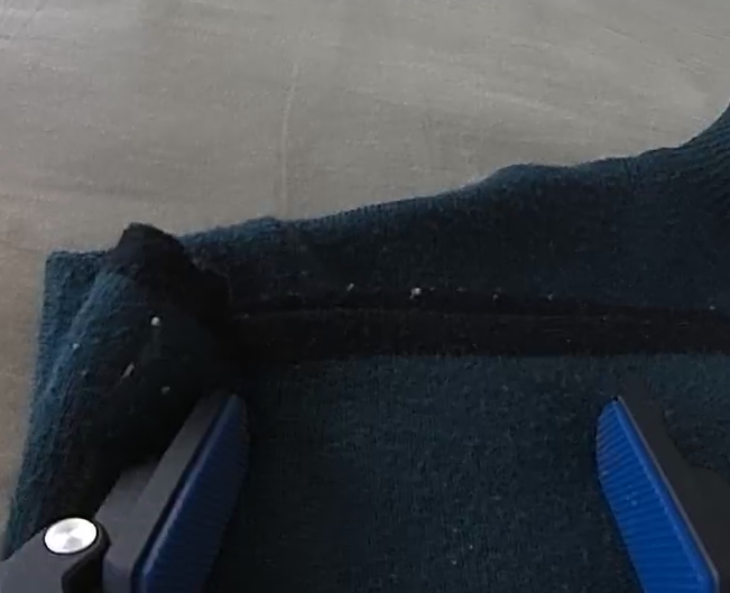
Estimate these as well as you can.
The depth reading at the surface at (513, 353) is 13.8 cm.
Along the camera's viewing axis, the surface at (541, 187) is 16.5 cm out.
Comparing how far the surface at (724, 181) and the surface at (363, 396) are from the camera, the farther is the surface at (724, 181).
